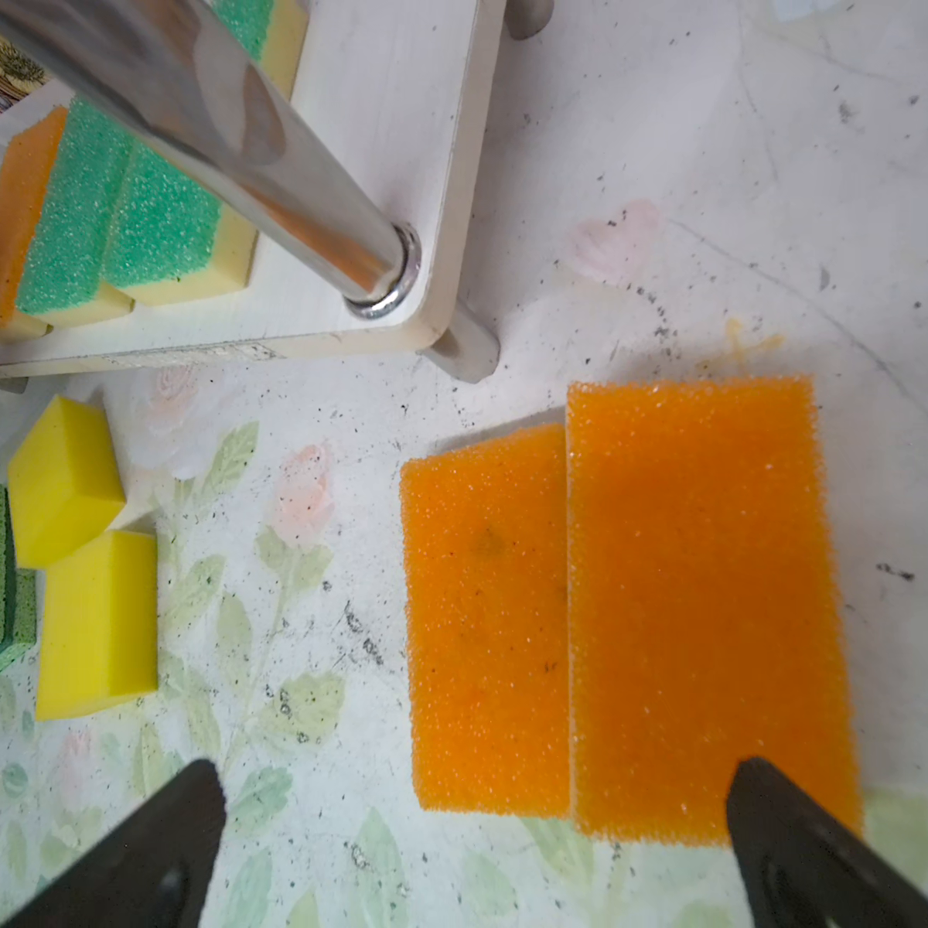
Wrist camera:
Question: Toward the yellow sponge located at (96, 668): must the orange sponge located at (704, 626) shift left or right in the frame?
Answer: left

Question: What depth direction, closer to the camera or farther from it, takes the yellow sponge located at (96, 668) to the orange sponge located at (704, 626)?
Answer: closer

